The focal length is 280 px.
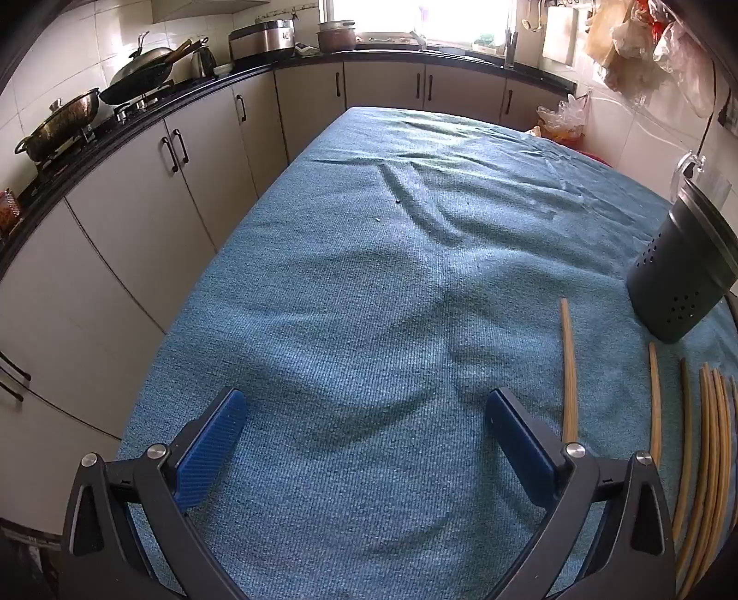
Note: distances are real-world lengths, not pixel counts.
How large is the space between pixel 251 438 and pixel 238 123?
1.220 metres

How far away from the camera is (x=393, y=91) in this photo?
1.005m

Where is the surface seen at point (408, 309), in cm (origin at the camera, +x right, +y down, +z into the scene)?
(2.0, 0.1, 13.8)

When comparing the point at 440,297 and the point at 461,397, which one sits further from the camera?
the point at 440,297

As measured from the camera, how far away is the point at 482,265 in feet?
0.516

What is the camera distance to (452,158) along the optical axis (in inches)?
9.72

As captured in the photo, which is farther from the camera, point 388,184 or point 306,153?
point 306,153

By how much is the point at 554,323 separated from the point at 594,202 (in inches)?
8.33

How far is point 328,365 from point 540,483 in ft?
0.310

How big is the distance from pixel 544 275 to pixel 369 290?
4.40 inches

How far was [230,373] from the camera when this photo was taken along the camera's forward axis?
0.380ft

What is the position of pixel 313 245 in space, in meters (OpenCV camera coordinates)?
(-0.032, -0.037, 0.165)

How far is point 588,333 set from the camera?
12.9 cm

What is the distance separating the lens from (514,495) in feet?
0.276

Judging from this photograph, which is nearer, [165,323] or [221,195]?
[165,323]

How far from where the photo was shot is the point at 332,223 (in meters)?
0.179

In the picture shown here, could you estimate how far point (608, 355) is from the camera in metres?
0.119
